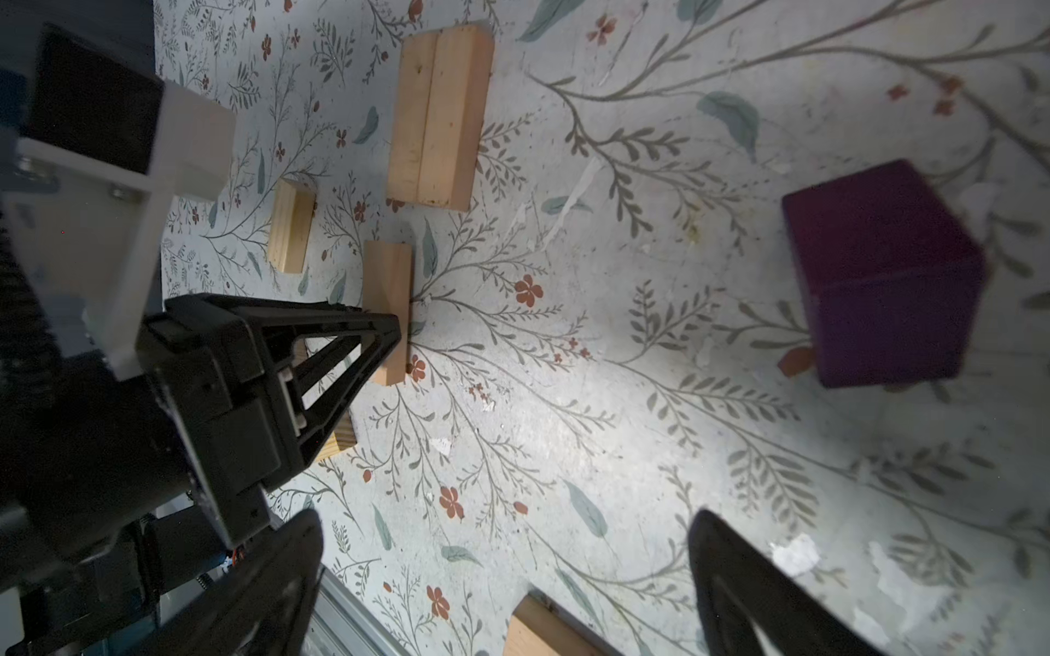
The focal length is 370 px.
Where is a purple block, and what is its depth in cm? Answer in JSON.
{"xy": [886, 272], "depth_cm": 8.4}
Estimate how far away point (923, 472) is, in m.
0.10
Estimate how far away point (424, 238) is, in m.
0.21
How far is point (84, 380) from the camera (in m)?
0.12
